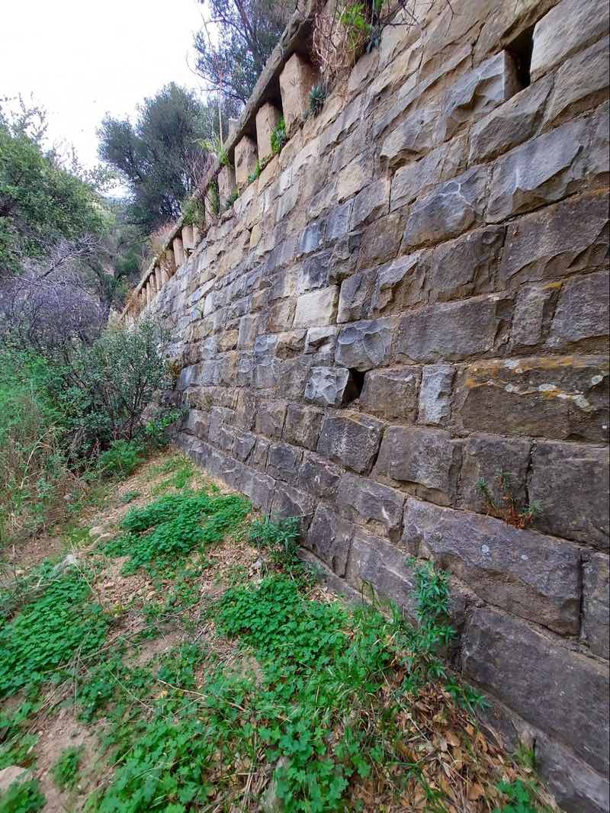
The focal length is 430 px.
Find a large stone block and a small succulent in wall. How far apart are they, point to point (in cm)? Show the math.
Large stone block: at (502, 563), depth ~ 139.7 cm
Small succulent in wall: at (508, 502), depth ~ 139.9 cm
Difference across the image ~ 19.5 cm
Depth difference = 139.9 - 139.7 = 0.2 cm
Total distance = sqrt(difference across the image**2 + depth difference**2) = sqrt(19.5**2 + 0.2**2) = 19.5 cm
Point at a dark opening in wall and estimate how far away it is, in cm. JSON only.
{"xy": [523, 54], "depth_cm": 155.0}
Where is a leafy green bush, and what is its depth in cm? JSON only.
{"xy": [177, 528], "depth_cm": 268.0}
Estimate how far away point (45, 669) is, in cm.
179.7
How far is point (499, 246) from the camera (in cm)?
149.8
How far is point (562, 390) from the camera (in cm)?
131.0
